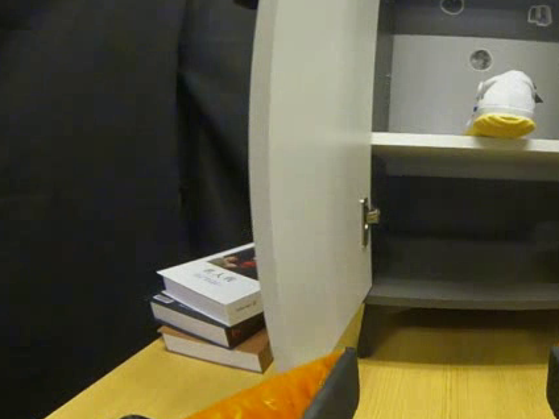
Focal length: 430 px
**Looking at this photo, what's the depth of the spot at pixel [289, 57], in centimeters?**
28.2 centimeters

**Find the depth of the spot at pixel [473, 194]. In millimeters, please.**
667 millimeters

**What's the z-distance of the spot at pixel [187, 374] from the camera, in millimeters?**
554 millimeters

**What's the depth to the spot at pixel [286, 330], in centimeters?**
31.4 centimeters

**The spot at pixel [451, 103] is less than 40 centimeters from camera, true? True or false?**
false

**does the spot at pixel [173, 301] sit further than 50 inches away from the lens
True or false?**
false

